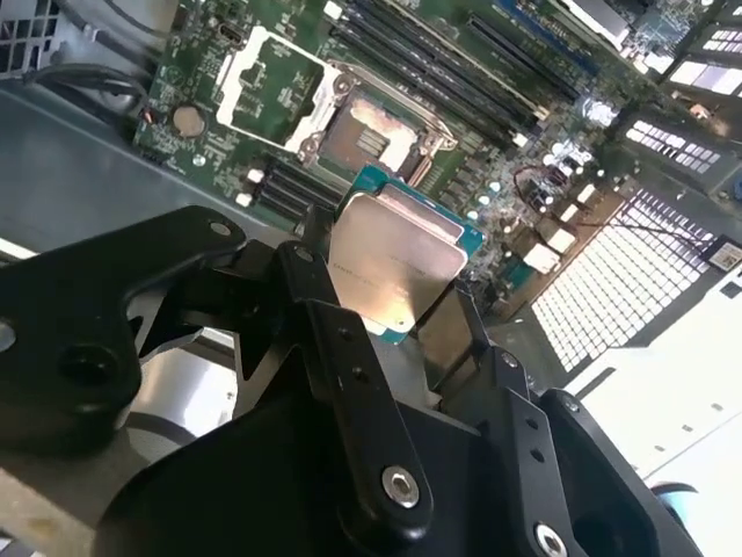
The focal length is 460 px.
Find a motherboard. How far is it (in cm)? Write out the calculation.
Position in the image: (284, 95)
Opposite edges: (135, 139), (606, 139)
Size in the image = 606 - 135 = 471 px
Actual size ≈ 33.2 cm
Depth = focal length · actual size / size in the image = 460 · 33.2 / 471 = 32.4 cm
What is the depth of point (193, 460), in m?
0.061
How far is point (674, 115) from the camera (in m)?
0.272
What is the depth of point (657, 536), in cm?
8.1
